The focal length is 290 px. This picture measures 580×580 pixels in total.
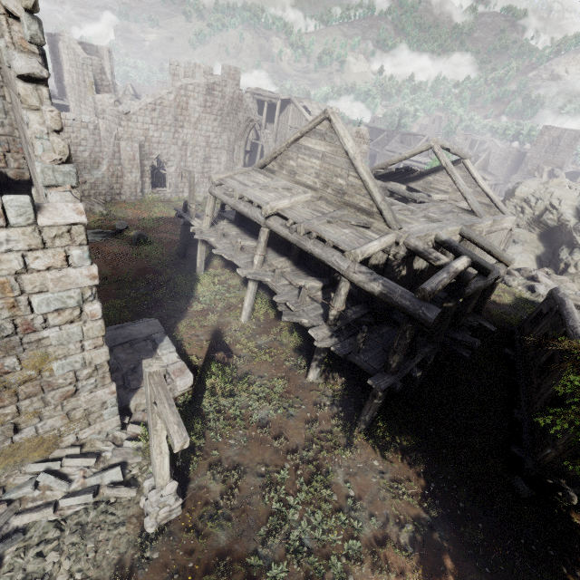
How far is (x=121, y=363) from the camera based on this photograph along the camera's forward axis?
31.5 ft

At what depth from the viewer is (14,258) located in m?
4.76

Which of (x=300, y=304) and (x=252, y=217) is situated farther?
(x=252, y=217)

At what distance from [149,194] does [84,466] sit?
977 inches

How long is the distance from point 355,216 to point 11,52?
374 inches

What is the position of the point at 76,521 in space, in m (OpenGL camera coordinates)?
(-4.82, -5.23, -6.55)

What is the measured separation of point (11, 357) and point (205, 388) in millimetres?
5638

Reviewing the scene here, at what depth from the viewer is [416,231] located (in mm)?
10555

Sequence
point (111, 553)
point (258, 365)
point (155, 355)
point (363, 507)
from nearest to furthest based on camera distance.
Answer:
point (111, 553) < point (363, 507) < point (155, 355) < point (258, 365)

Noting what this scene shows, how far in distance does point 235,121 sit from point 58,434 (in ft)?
93.5

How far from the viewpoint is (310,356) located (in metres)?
12.2

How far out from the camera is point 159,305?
1388 cm

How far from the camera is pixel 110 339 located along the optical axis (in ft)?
33.9

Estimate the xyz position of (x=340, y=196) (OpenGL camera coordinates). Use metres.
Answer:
(2.00, 3.73, -11.52)

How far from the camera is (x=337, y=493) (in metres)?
7.83

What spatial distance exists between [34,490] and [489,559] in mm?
10775

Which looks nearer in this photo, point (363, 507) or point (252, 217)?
point (363, 507)

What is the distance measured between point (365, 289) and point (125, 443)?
7996mm

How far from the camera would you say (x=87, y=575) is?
5848 millimetres

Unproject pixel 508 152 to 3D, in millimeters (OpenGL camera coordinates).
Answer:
(43324, 27178, -57406)

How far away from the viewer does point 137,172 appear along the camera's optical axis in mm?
24812

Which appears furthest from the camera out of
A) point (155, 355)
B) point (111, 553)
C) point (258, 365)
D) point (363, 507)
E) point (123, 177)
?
point (123, 177)

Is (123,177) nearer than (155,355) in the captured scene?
No
